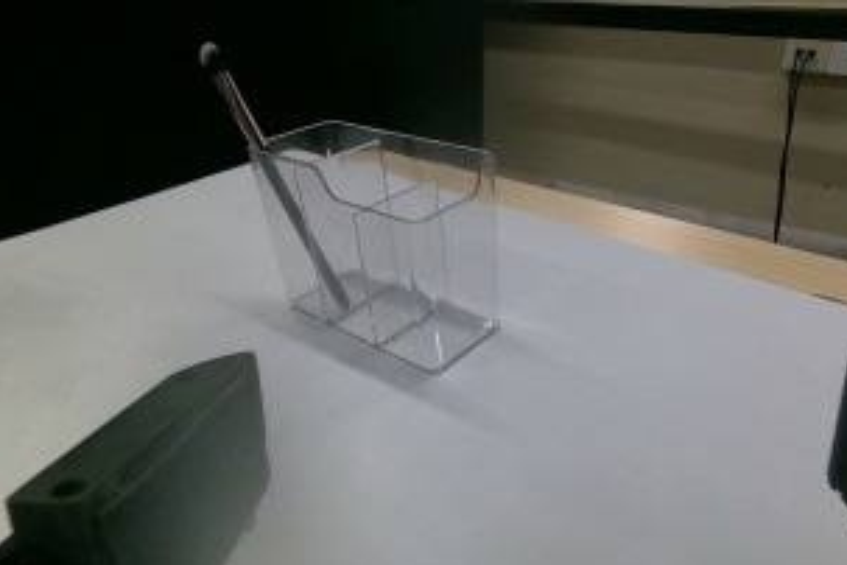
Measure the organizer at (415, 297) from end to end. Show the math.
True size ≈ 11.9 cm
Opposite edges: (373, 130), (373, 342)
Apparent size = 342 − 130 = 212 px
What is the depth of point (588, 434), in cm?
27.3
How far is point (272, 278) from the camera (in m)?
0.410
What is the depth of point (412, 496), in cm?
24.8
